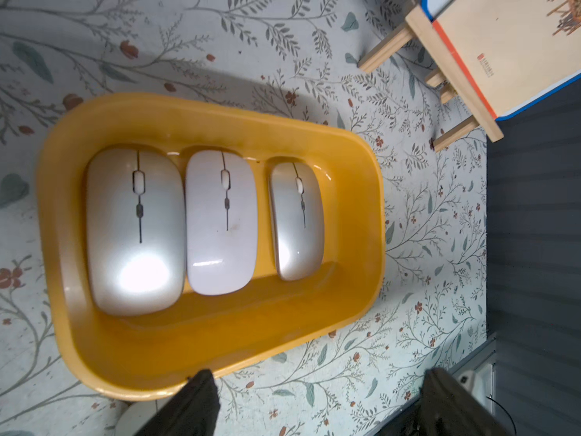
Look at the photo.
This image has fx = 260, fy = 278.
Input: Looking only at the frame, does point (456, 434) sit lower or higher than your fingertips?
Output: lower
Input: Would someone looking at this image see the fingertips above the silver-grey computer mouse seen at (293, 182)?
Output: no
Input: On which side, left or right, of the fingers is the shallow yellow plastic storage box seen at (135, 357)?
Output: left
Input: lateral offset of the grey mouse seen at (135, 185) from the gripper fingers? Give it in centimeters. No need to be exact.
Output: 12 left
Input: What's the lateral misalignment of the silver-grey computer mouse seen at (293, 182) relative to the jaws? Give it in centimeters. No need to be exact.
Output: 2 left
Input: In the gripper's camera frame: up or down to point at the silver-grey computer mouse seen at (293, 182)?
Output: up
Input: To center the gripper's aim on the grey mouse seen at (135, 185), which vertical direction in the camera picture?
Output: up
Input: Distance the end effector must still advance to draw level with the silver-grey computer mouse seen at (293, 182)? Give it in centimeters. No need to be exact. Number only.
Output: 18
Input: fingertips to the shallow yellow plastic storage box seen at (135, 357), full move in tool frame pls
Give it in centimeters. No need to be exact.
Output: 11 left, 5 down, 5 forward
